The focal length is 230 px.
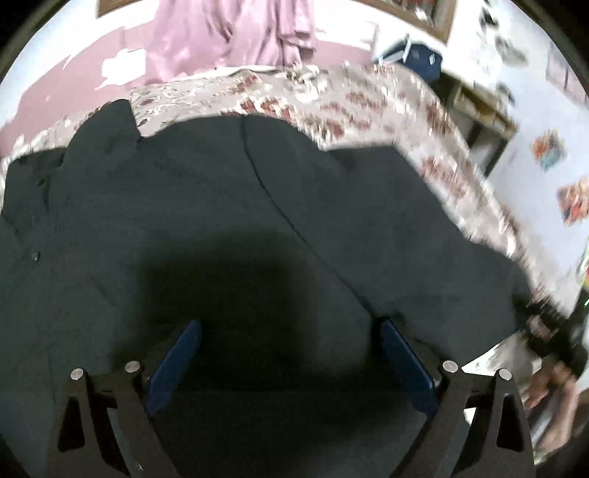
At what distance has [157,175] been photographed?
13.5cm

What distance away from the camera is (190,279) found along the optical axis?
115 mm

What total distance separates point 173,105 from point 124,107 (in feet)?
1.033

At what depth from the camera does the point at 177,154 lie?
142mm

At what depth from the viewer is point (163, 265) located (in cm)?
11.5

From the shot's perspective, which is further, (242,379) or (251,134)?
(251,134)

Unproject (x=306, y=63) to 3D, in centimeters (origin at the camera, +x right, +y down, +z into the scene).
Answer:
(6.1, -81.5, 68.6)

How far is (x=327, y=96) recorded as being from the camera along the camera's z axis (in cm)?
54.3

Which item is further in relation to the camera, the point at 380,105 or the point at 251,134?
the point at 380,105

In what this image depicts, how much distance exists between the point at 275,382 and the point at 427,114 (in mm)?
842

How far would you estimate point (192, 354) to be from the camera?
0.311 feet

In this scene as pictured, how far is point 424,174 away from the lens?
41.1 centimetres

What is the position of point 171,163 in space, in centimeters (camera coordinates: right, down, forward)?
(-8.8, -6.8, 13.8)

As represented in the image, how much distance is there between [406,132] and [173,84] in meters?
0.710

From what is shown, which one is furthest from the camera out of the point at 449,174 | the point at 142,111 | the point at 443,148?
the point at 443,148

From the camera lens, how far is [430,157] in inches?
18.65

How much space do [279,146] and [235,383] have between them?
155 mm

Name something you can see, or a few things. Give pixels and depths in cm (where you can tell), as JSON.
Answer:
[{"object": "floral bedspread", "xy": [367, 99], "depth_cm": 61.6}, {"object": "dark garment", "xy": [228, 206]}]
